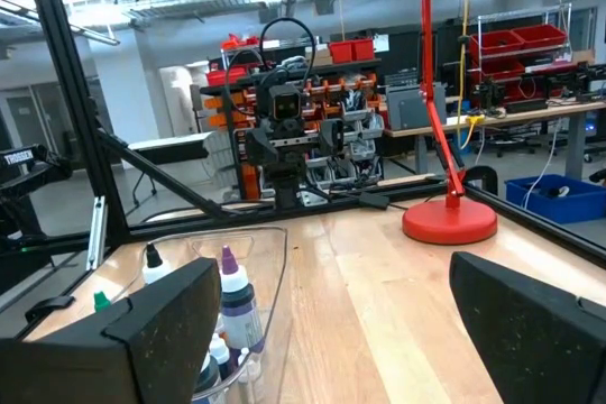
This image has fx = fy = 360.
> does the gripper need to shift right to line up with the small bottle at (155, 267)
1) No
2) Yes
1
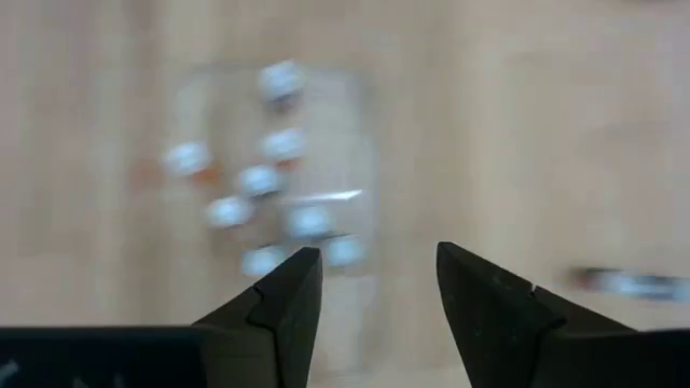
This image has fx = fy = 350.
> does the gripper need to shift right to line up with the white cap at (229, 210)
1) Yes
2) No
2
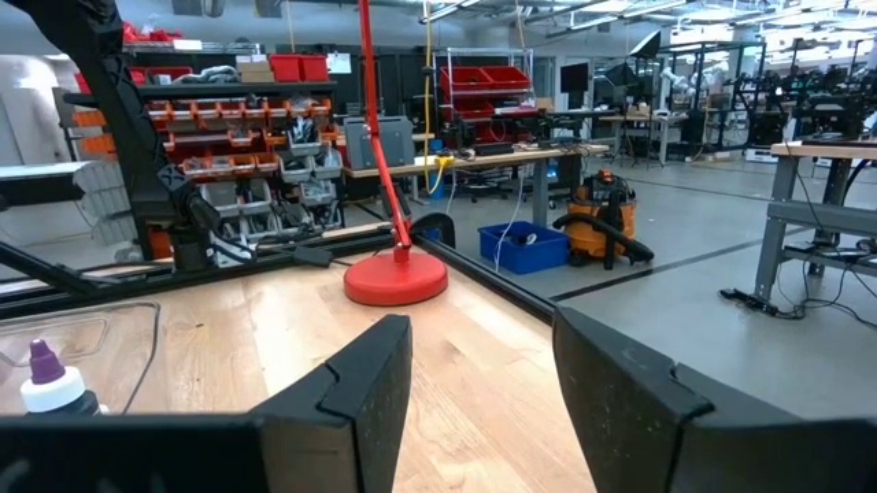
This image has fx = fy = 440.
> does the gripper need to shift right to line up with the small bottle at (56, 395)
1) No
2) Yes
1
